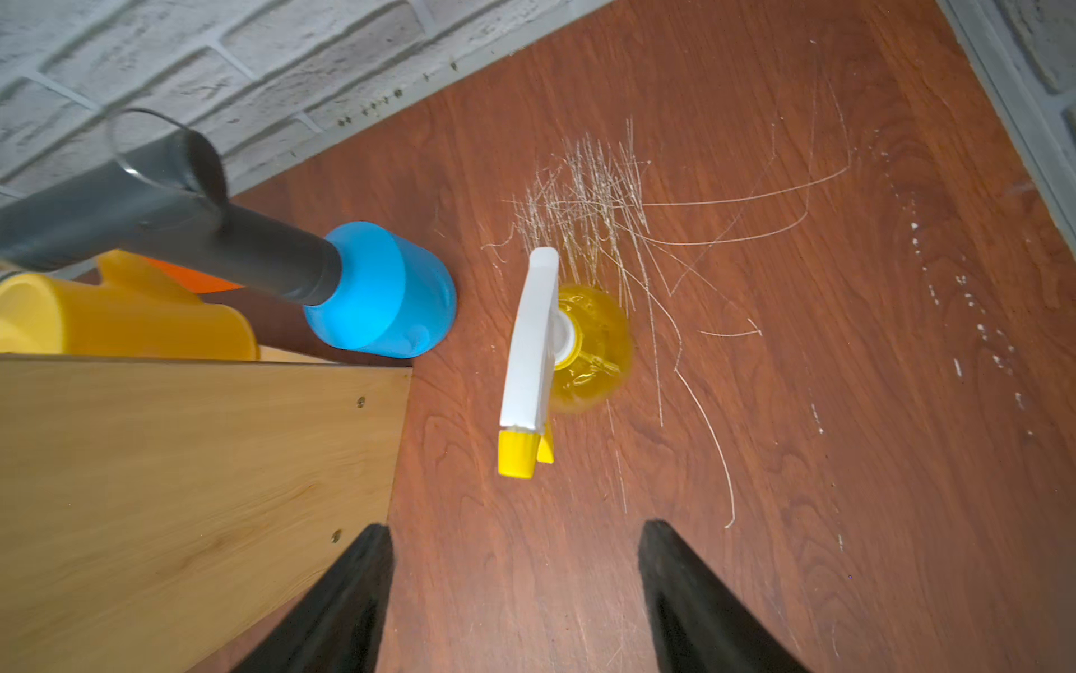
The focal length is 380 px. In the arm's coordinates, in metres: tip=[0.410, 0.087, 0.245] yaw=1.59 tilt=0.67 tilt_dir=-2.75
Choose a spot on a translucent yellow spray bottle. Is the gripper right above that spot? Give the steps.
Translucent yellow spray bottle: at (569, 356)
Where the gripper would land: (599, 440)
Error right in the picture ≈ -0.001 m
Error up in the picture ≈ 0.053 m
Picture right, in the arm's axes = (cos(yaw), sin(yaw)) = (cos(1.59), sin(1.59)) = (-0.019, 1.000)
Picture up, in the arm's axes = (-sin(yaw), cos(yaw)) = (-1.000, -0.019)
Move = error right * picture right + error up * picture up = -0.001 * (-0.019, 1.000) + 0.053 * (-1.000, -0.019) = (-0.053, -0.002) m
Target = tip + move = (0.410, 0.087) + (-0.053, -0.002) = (0.357, 0.085) m
Distance to move = sqrt((-0.053)^2 + (-0.002)^2) = 0.053 m
Lined up (within 0.02 m)? 0.053 >= 0.02, so no
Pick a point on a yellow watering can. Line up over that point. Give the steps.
Yellow watering can: at (136, 316)
Where the gripper would land: (599, 440)
Error right in the picture ≈ -0.290 m
Error up in the picture ≈ 0.083 m
Picture right, in the arm's axes = (cos(yaw), sin(yaw)) = (cos(1.59), sin(1.59)) = (-0.019, 1.000)
Picture up, in the arm's axes = (-sin(yaw), cos(yaw)) = (-1.000, -0.019)
Move = error right * picture right + error up * picture up = -0.290 * (-0.019, 1.000) + 0.083 * (-1.000, -0.019) = (-0.077, -0.292) m
Target = tip + move = (0.410, 0.087) + (-0.077, -0.292) = (0.333, -0.205) m
Distance to move = sqrt((-0.077)^2 + (-0.292)^2) = 0.302 m
Lined up to begin with (within 0.02 m)? 0.302 >= 0.02, so no
